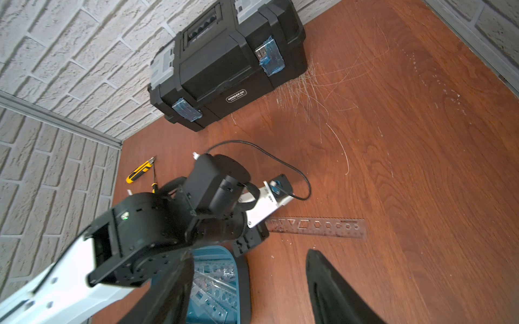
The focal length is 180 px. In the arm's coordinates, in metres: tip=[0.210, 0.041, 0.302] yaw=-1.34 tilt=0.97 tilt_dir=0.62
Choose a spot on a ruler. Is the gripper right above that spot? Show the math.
Ruler: pixel (339, 227)
Where the gripper would land: (329, 250)
Gap right in the image ≈ 0.024 m
Gap up in the image ≈ 0.036 m
Image right, in the arm's axes = (cos(yaw), sin(yaw)) = (cos(-1.34), sin(-1.34)) = (0.229, -0.973)
Image up, in the arm's axes = (-sin(yaw), cos(yaw)) = (0.973, 0.229)
Move = gap right * image right + gap up * image up = 0.024 * (0.229, -0.973) + 0.036 * (0.973, 0.229) = (0.041, -0.015) m
Target = tip + move = (0.210, 0.041) + (0.041, -0.015) = (0.251, 0.026) m
Distance to move = sqrt(0.041^2 + (-0.015)^2) = 0.044 m
Lined up (within 0.02 m)? 0.044 >= 0.02, so no
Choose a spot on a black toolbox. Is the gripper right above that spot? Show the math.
Black toolbox: pixel (236, 53)
Where the gripper would land: (329, 250)
Gap right in the image ≈ -0.111 m
Gap up in the image ≈ 0.353 m
Image right, in the arm's axes = (cos(yaw), sin(yaw)) = (cos(-1.34), sin(-1.34)) = (0.229, -0.973)
Image up, in the arm's axes = (-sin(yaw), cos(yaw)) = (0.973, 0.229)
Move = gap right * image right + gap up * image up = -0.111 * (0.229, -0.973) + 0.353 * (0.973, 0.229) = (0.318, 0.189) m
Target = tip + move = (0.210, 0.041) + (0.318, 0.189) = (0.528, 0.230) m
Distance to move = sqrt(0.318^2 + 0.189^2) = 0.370 m
Lined up (within 0.02 m)? 0.370 >= 0.02, so no
